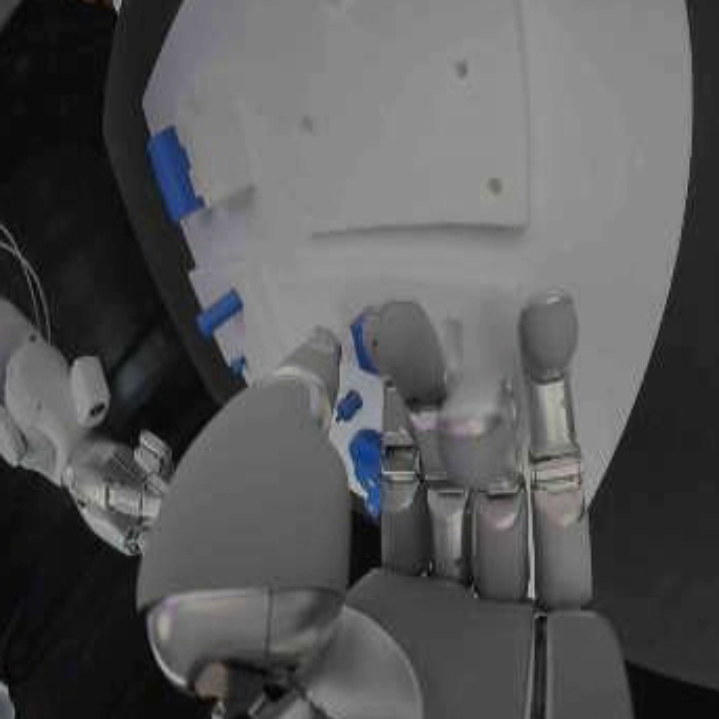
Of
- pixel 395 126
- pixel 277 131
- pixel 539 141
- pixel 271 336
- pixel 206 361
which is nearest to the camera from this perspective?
pixel 539 141

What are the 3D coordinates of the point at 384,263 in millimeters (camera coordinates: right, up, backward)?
(11, 36, -129)

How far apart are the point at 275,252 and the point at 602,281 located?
0.579ft

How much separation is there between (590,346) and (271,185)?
170mm

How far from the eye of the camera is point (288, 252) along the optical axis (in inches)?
6.79

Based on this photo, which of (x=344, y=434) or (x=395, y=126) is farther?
(x=344, y=434)

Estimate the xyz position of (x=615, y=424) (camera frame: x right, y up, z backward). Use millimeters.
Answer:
(106, -18, -86)

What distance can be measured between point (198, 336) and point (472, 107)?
19.62 inches

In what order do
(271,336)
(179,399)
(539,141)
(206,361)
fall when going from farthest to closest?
(179,399) → (206,361) → (271,336) → (539,141)

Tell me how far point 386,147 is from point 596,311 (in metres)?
0.089

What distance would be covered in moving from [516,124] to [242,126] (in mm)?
149

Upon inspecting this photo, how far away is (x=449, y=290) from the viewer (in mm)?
106

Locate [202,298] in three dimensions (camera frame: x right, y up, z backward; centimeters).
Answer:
(-17.4, 5.8, -29.0)

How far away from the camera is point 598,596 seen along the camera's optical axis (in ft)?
0.420

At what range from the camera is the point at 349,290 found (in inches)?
5.86

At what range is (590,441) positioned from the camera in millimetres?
96

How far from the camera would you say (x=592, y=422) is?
0.304ft

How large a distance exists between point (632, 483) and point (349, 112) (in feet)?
0.593

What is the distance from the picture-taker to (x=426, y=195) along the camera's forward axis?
0.095 metres

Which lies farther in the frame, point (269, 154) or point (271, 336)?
point (271, 336)

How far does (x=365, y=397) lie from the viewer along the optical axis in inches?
7.55

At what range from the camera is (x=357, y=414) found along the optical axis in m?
0.212

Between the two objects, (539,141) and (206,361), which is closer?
(539,141)
